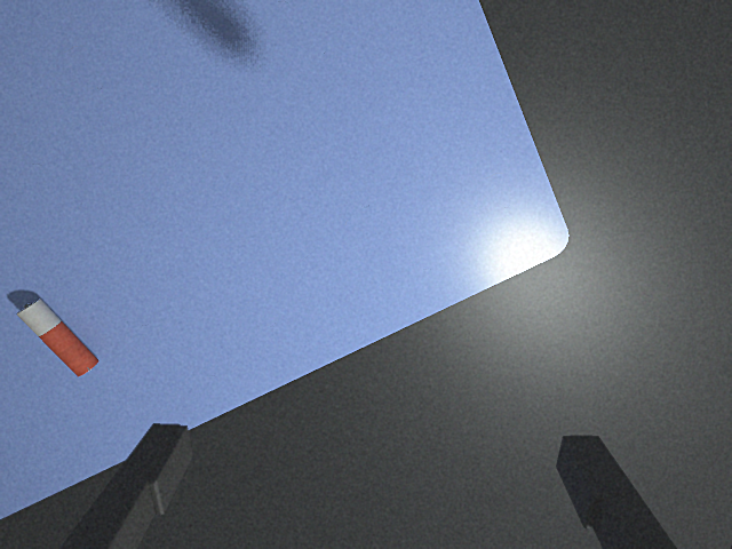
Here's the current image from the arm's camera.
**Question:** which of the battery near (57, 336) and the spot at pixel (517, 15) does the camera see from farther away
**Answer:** the battery near (57, 336)

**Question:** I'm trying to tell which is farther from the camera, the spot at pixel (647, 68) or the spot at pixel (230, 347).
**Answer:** the spot at pixel (230, 347)

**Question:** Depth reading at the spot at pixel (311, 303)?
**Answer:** about 10.8 in

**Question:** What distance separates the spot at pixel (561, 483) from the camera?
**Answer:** about 13.2 in

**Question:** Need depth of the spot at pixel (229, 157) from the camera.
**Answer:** about 9.4 in

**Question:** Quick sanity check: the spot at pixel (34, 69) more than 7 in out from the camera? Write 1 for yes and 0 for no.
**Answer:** 1

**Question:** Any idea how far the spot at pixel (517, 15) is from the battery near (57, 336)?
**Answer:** about 11.9 in

